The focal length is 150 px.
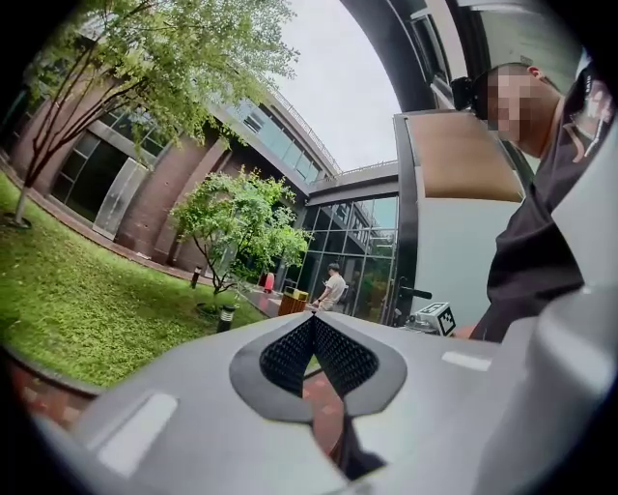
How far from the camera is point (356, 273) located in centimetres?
534.0

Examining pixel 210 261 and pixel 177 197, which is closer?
pixel 210 261

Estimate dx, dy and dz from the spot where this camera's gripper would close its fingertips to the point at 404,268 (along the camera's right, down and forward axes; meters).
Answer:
(0.384, 0.045, 0.435)

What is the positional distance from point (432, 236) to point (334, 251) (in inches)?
227.24

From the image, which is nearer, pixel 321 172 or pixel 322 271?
pixel 322 271

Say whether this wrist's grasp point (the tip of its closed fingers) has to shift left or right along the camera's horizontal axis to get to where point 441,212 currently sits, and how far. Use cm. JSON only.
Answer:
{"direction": "right", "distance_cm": 59.5}

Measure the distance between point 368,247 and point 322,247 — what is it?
7.137 ft

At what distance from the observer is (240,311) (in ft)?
9.45

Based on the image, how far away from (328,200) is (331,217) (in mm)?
829

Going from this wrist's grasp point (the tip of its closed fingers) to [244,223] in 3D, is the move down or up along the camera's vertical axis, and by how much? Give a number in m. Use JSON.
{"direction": "up", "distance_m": 0.387}

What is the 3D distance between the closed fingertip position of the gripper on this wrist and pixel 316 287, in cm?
635.0

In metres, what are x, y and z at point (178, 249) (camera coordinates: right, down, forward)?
(-4.643, 0.179, 4.090)

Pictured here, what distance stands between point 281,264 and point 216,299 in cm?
448.0

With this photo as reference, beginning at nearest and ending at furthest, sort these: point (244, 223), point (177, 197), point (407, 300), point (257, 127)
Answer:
point (407, 300), point (244, 223), point (177, 197), point (257, 127)

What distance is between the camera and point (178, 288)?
2484mm

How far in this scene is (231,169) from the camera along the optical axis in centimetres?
536.0

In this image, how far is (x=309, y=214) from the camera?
793.4 cm

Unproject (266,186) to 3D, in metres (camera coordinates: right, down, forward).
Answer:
(-0.879, -1.167, 2.713)

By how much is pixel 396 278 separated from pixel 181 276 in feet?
16.51

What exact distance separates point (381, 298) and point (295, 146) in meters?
8.61

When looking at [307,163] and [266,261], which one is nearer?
[266,261]

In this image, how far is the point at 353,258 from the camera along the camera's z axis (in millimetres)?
5610

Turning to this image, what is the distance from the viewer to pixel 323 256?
21.316 feet

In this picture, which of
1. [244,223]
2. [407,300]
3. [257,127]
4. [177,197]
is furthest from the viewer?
[257,127]

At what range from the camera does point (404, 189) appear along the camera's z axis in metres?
0.66

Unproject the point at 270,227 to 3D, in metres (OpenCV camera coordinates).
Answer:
(-0.716, -0.312, 2.582)

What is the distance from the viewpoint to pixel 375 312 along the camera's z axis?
174.18 inches
